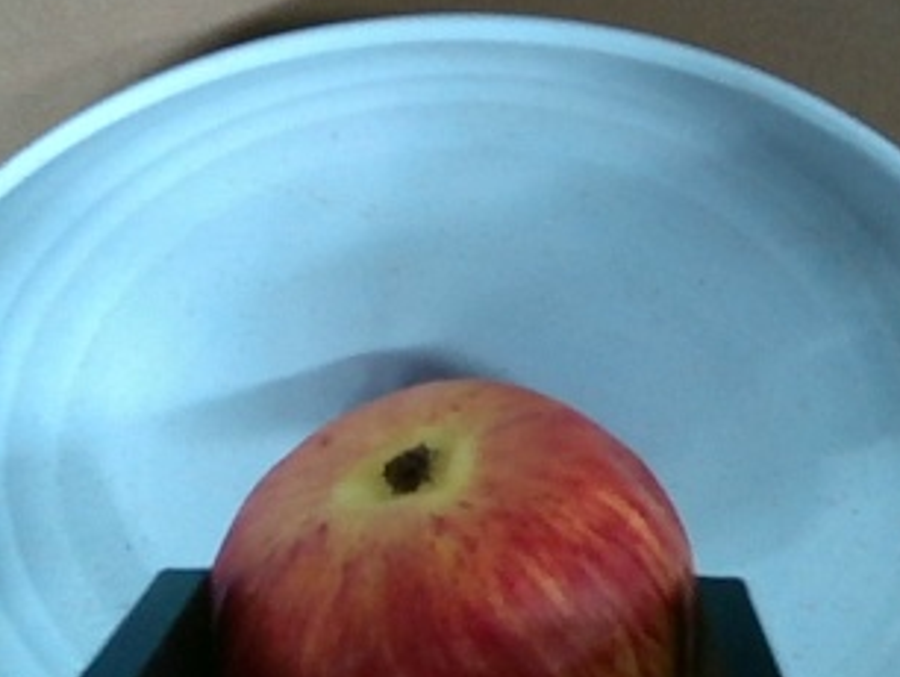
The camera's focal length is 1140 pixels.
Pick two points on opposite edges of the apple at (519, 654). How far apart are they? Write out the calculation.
Physical span ≈ 5.8 cm
Edge pixels: (218, 662), (685, 650)
Apparent span = √((685 − 218)² + (662 − 650)²) = 467 px
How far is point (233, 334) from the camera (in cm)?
17.9
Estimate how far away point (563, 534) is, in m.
0.138
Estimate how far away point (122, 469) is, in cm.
18.9
